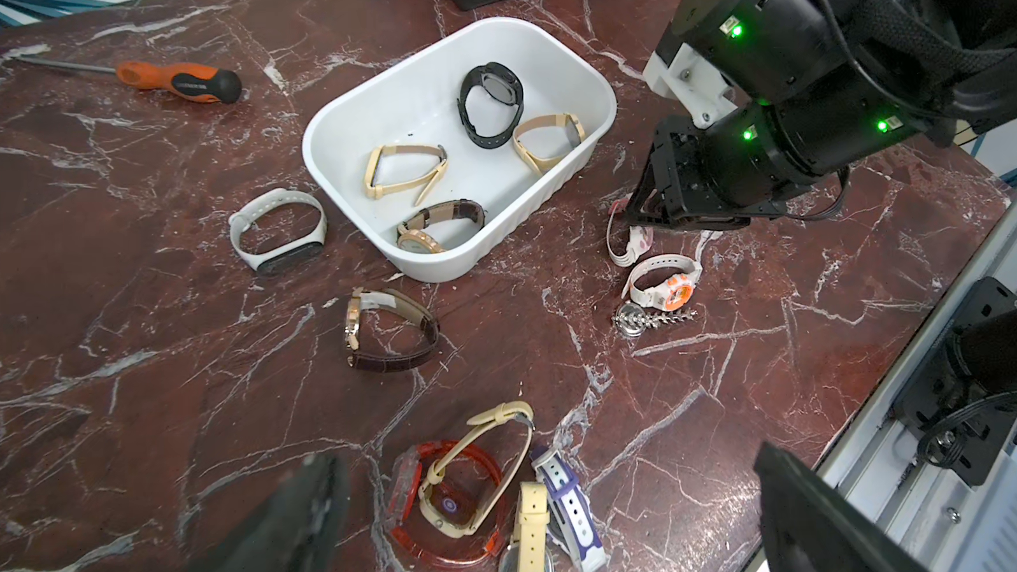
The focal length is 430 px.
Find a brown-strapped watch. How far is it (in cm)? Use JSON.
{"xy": [391, 300], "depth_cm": 31.8}
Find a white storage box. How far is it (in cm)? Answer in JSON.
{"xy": [404, 106], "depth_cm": 39.2}
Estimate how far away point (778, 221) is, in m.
0.430
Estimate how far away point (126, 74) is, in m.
0.377
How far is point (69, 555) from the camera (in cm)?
23.9
